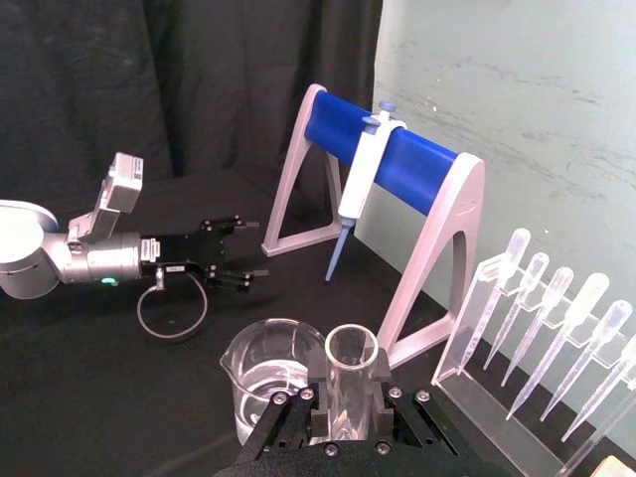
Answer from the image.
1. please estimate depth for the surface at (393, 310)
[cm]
About 45.1 centimetres
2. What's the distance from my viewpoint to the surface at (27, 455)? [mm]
About 377 millimetres
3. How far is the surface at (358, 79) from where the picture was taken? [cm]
About 90.3 centimetres
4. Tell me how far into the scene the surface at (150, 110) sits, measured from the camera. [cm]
About 76.4 centimetres
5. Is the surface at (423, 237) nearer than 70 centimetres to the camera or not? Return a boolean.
True
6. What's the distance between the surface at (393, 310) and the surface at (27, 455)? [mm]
About 397 millimetres
